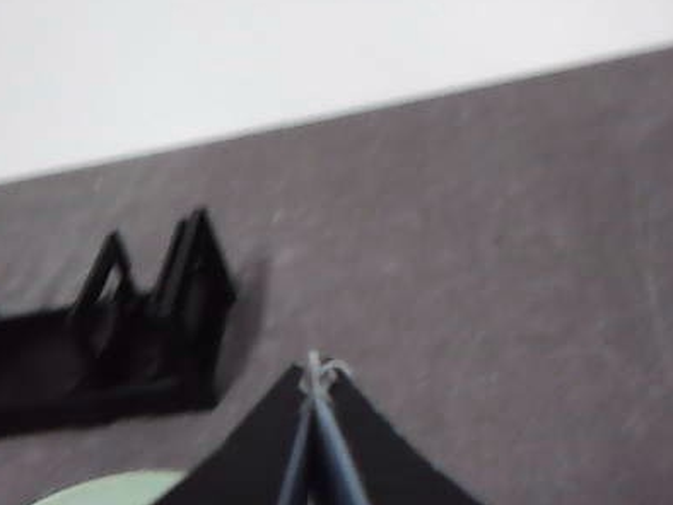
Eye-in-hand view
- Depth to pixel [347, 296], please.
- around 52.8 cm
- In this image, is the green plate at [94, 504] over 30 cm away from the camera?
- yes
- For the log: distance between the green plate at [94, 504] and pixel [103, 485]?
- around 1.1 cm
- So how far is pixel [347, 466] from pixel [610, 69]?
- around 71.0 cm
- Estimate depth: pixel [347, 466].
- around 9.4 cm
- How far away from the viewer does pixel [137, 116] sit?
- around 79.0 cm
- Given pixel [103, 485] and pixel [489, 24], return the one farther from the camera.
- pixel [489, 24]
